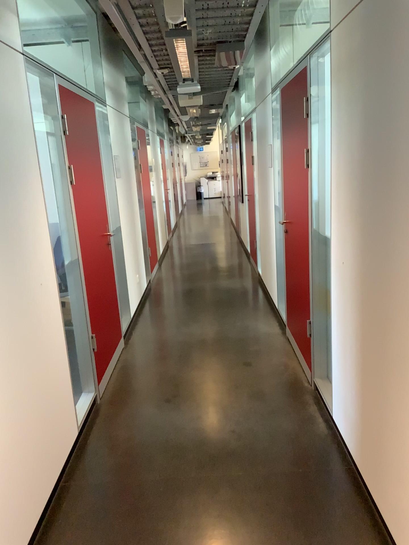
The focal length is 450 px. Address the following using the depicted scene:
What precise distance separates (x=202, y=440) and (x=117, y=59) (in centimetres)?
362

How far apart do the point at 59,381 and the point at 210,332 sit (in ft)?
6.98

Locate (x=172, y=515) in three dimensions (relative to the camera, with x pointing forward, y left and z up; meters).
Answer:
(2.09, 0.14, -1.15)

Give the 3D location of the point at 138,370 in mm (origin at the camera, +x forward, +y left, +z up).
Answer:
(3598, 517, -825)

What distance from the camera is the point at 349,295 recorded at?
2148 mm

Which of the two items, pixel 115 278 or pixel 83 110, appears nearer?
pixel 83 110

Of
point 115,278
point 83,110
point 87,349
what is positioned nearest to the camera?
point 87,349

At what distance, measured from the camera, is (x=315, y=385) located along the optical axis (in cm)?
309

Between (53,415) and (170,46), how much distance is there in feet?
7.43

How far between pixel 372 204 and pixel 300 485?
141cm

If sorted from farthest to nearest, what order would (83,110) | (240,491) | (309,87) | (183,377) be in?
(183,377) → (83,110) → (309,87) → (240,491)

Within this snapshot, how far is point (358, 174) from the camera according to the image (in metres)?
1.91

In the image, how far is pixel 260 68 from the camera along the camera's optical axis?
14.2 ft

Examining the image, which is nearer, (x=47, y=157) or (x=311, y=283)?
(x=47, y=157)

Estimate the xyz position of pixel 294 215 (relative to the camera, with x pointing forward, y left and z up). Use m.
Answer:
(3.33, -0.66, 0.38)

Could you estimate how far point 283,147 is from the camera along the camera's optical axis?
3596mm

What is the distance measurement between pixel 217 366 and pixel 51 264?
1704mm

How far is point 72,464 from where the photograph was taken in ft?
8.22

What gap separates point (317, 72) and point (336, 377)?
5.58 feet

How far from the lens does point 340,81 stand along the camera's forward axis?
2004mm

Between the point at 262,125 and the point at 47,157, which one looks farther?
the point at 262,125

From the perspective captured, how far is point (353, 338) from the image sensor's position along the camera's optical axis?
213 centimetres

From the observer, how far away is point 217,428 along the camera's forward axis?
275 cm
